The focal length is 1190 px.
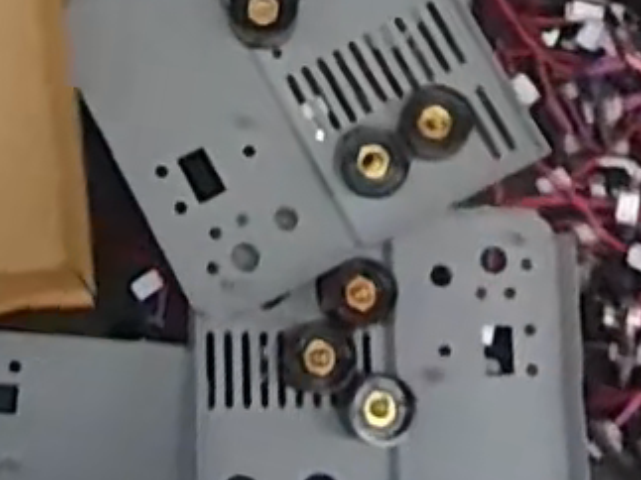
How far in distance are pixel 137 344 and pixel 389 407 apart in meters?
0.12

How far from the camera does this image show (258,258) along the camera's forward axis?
0.52 metres

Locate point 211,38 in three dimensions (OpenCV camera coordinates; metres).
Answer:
(-0.049, -0.091, 0.533)

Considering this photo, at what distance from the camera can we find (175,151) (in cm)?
51.9

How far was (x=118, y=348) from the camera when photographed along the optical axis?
526mm

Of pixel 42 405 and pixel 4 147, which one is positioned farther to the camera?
pixel 42 405

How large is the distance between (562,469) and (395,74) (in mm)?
191

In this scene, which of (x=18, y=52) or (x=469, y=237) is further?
(x=469, y=237)

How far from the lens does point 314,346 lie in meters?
0.52

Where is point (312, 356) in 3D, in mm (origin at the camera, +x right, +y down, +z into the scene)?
(-4, 50, 516)

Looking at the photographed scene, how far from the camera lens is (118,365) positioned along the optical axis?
0.53 meters

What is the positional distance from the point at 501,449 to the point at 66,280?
21.1cm

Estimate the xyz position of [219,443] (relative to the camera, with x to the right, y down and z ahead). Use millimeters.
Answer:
(-44, 89, 519)

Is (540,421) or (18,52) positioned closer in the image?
(18,52)

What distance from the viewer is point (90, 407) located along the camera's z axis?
53.3cm

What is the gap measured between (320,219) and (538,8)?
0.14m

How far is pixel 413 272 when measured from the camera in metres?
0.55

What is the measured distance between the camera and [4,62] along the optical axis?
0.44m

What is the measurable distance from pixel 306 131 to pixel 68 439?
17.7cm

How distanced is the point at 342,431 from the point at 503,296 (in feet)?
0.31

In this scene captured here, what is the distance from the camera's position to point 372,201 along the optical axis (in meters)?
0.53
